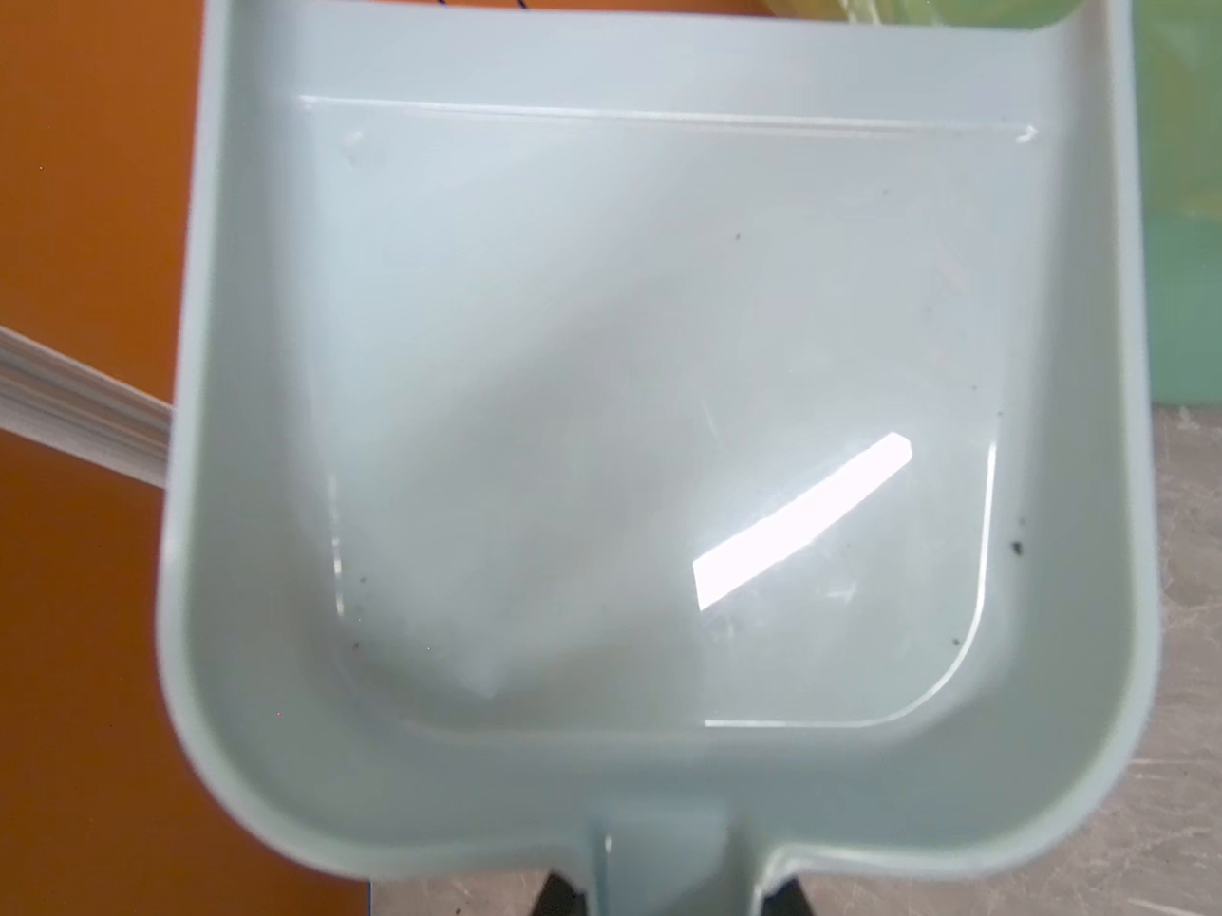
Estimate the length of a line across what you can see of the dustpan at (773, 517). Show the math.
Actual span ≈ 12.3 cm
Opposite edges: (168, 487), (1153, 537)
Span in the image = sqrt((1153 - 168)^2 + (537 - 487)^2) = 986 px
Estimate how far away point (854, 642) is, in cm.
10.1
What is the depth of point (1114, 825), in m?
0.261
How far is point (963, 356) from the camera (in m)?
0.102
